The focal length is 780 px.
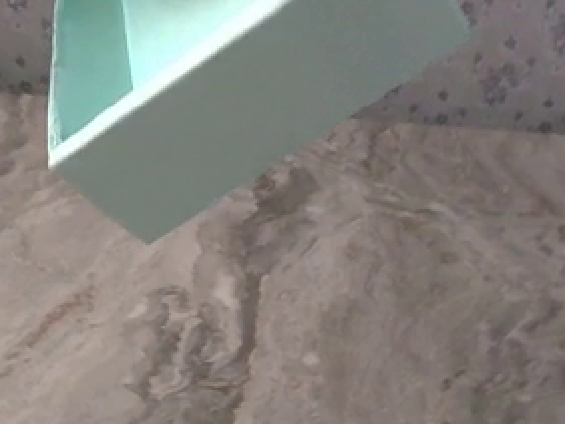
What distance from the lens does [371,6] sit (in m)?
0.171

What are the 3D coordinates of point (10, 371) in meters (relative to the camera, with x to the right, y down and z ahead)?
(-0.161, 0.094, 0.455)

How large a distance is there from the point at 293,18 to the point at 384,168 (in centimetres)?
56.7

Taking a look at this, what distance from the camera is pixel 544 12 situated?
32.52 inches

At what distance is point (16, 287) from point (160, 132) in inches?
14.76

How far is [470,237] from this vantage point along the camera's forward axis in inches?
25.48

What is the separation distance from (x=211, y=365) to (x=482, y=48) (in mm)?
513

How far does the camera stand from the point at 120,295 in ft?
1.729

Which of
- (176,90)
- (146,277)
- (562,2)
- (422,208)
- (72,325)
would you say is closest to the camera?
(176,90)

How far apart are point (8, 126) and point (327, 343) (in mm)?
385

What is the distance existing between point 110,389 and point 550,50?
61.2 centimetres

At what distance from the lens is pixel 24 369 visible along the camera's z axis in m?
0.458

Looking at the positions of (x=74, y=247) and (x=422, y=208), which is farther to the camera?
(x=422, y=208)

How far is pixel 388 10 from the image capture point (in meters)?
0.173

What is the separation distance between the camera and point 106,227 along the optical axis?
0.593 m

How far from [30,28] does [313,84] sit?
689 millimetres

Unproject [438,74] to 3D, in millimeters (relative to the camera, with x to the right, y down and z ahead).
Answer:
(166, -149, 854)

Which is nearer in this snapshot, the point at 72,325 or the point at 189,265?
the point at 72,325

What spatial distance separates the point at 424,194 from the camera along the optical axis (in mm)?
698

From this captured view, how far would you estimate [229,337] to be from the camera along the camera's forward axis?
20.03 inches

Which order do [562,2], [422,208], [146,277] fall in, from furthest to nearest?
1. [562,2]
2. [422,208]
3. [146,277]

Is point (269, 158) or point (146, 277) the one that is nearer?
point (269, 158)

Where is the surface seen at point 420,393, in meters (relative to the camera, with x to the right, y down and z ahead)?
(0.080, 0.106, 0.491)
